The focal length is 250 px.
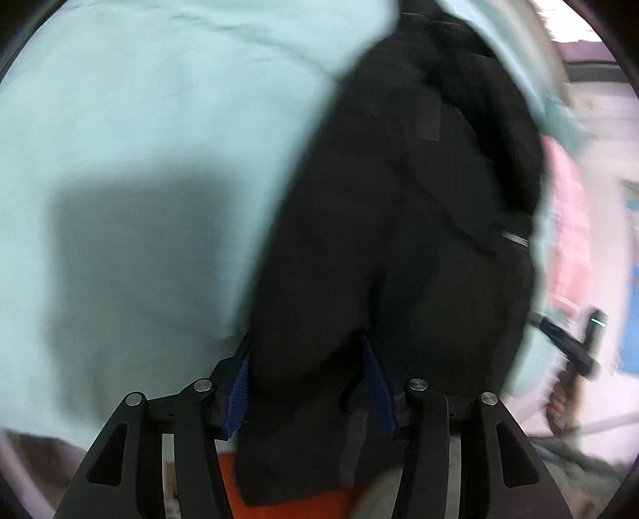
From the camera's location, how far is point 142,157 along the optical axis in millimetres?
96

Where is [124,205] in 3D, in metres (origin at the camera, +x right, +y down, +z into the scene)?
(-0.102, -0.035, 0.097)

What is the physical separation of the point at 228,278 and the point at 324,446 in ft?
0.409

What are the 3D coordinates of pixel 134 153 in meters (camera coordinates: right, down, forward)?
(-0.098, -0.063, 0.093)

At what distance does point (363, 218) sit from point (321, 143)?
0.053 meters

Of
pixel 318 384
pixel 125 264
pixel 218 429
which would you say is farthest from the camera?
pixel 318 384

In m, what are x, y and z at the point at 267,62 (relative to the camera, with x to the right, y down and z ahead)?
(-0.033, -0.136, 0.115)

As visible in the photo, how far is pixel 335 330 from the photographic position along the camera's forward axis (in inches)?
5.28

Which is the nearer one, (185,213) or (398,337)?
(185,213)

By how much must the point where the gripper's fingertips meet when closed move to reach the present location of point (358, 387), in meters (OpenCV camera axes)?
(0.026, 0.037, 0.009)

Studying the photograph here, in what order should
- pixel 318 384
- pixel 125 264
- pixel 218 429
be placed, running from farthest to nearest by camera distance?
pixel 318 384 > pixel 125 264 > pixel 218 429

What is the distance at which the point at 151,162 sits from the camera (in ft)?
0.326

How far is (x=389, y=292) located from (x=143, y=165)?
0.528 ft

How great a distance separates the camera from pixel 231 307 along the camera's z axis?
5.14 inches

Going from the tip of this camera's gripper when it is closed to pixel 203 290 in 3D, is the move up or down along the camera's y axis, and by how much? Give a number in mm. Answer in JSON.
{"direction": "up", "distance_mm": 24}

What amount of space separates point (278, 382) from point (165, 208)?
11.3cm

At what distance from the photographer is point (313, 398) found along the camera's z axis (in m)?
0.132

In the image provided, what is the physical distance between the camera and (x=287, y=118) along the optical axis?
0.420ft

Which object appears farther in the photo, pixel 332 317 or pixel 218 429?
pixel 332 317

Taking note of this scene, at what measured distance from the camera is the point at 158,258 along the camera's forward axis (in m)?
0.110

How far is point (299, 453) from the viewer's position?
0.129 meters

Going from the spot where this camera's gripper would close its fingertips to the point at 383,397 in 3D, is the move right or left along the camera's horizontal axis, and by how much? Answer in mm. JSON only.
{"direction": "right", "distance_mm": 24}

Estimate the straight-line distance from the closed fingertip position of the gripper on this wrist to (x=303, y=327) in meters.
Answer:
0.009

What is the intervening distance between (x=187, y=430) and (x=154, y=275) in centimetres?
8.8

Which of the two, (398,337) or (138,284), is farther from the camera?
(398,337)

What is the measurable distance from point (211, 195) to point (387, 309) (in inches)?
4.79

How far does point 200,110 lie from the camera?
0.351 feet
